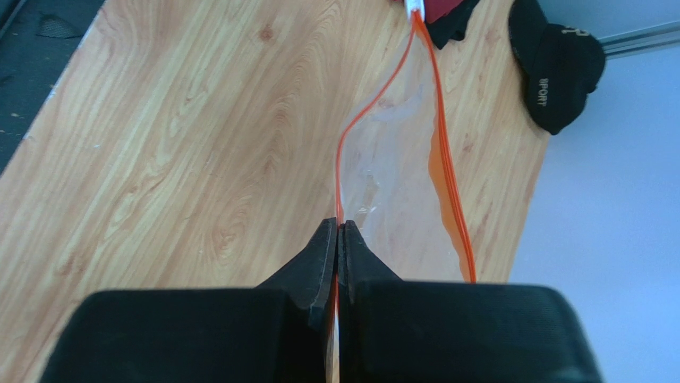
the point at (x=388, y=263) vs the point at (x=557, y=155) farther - the point at (x=557, y=155)
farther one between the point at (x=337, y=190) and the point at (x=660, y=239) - the point at (x=660, y=239)
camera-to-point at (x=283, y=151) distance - 35.0 cm
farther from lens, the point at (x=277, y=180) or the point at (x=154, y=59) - the point at (x=277, y=180)
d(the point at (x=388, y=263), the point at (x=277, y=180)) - 19.7 cm
